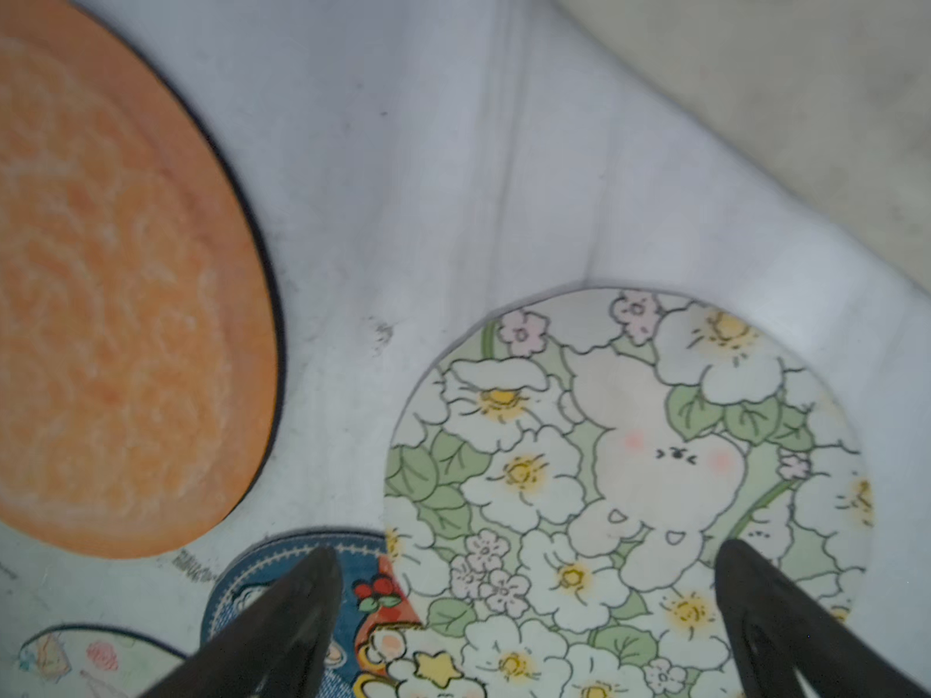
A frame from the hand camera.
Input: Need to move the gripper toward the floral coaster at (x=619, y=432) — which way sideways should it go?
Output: Right
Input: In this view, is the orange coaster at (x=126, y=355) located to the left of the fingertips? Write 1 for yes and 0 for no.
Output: 1
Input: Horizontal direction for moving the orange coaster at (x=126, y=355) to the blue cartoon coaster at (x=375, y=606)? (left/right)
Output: Right
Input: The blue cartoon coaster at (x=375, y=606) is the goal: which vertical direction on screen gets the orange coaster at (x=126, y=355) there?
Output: Down
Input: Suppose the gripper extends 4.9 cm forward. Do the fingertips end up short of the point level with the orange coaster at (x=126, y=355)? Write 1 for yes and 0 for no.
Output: 1
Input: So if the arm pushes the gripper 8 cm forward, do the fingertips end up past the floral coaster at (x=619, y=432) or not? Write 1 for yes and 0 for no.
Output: 1
